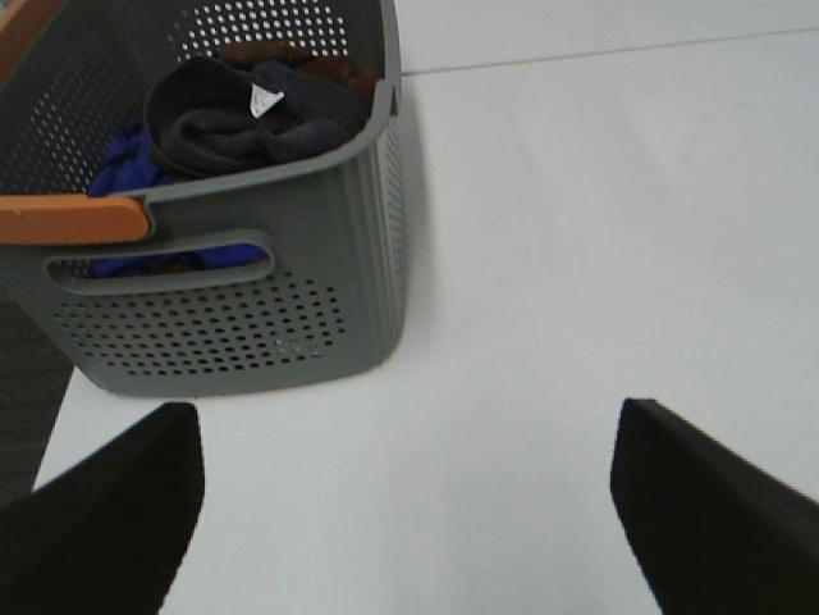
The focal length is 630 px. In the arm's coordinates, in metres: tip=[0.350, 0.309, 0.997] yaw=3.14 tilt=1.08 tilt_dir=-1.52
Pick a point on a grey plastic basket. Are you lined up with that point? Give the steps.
Grey plastic basket: at (256, 295)
Spot straight below the gripper: below the image
Error right in the image ≈ -0.101 m
Error up in the image ≈ 0.182 m
Image right, in the arm's axes = (cos(yaw), sin(yaw)) = (cos(3.14), sin(3.14)) = (-1.000, 0.002)
Image up, in the arm's axes = (-sin(yaw), cos(yaw)) = (-0.002, -1.000)
Move = error right · image right + error up · image up = -0.101 · (-1.000, 0.002) + 0.182 · (-0.002, -1.000) = (0.101, -0.182) m
Goal = tip + move = (0.350, 0.309) + (0.101, -0.182) = (0.451, 0.127) m
Distance to move = √(0.101² + (-0.182)²) = 0.208 m
Lined up (within 0.02 m)? 0.208 ≥ 0.02, so no
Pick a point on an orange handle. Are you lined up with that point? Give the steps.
Orange handle: at (71, 221)
Spot straight below the gripper: below the image
Error right in the image ≈ -0.167 m
Error up in the image ≈ 0.166 m
Image right, in the arm's axes = (cos(yaw), sin(yaw)) = (cos(3.14), sin(3.14)) = (-1.000, 0.002)
Image up, in the arm's axes = (-sin(yaw), cos(yaw)) = (-0.002, -1.000)
Move = error right · image right + error up · image up = -0.167 · (-1.000, 0.002) + 0.166 · (-0.002, -1.000) = (0.167, -0.166) m
Goal = tip + move = (0.350, 0.309) + (0.167, -0.166) = (0.517, 0.143) m
Distance to move = √(0.167² + (-0.166)²) = 0.235 m
Lined up (within 0.02 m)? 0.235 ≥ 0.02, so no
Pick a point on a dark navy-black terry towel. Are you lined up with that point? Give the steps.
Dark navy-black terry towel: at (243, 115)
Spot straight below the gripper: below the image
Error right in the image ≈ -0.136 m
Error up in the image ≈ 0.355 m
Image right, in the arm's axes = (cos(yaw), sin(yaw)) = (cos(3.14), sin(3.14)) = (-1.000, 0.002)
Image up, in the arm's axes = (-sin(yaw), cos(yaw)) = (-0.002, -1.000)
Move = error right · image right + error up · image up = -0.136 · (-1.000, 0.002) + 0.355 · (-0.002, -1.000) = (0.135, -0.355) m
Goal = tip + move = (0.350, 0.309) + (0.135, -0.355) = (0.485, -0.046) m
Distance to move = √(0.135² + (-0.355)²) = 0.380 m
Lined up (within 0.02 m)? 0.380 ≥ 0.02, so no
